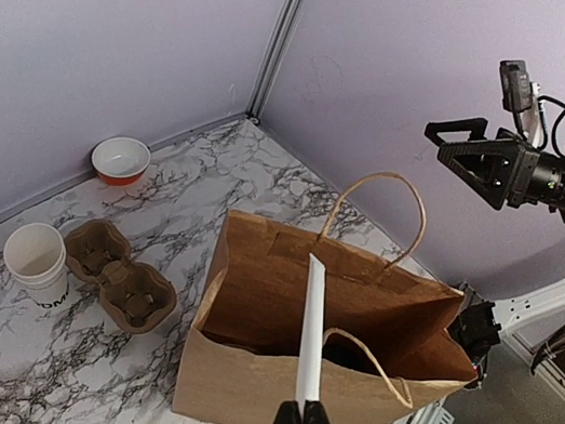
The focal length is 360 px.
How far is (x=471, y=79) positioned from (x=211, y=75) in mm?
565

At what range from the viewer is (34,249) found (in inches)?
16.93

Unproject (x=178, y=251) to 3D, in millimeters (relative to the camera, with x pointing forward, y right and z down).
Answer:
(631, -185, 69)

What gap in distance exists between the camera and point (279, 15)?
81.0 cm

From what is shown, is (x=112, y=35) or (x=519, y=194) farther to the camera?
(x=112, y=35)

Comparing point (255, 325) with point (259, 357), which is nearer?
point (259, 357)

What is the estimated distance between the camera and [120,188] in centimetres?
67.8

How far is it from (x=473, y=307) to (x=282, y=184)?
48.7 centimetres

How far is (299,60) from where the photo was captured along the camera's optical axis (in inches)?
34.17

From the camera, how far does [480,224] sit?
733mm

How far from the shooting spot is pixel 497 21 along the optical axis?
0.54 meters

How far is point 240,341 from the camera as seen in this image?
0.50 m

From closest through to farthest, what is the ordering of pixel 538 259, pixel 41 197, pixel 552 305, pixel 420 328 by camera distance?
pixel 420 328, pixel 552 305, pixel 41 197, pixel 538 259

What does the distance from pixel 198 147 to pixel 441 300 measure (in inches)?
25.53

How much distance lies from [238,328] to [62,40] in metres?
0.51

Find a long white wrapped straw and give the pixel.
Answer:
(312, 327)

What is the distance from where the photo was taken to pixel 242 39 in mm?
781

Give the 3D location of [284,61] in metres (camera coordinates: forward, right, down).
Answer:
(0.898, 0.003, -0.393)

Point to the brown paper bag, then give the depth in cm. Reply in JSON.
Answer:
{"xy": [270, 392], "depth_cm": 30.2}
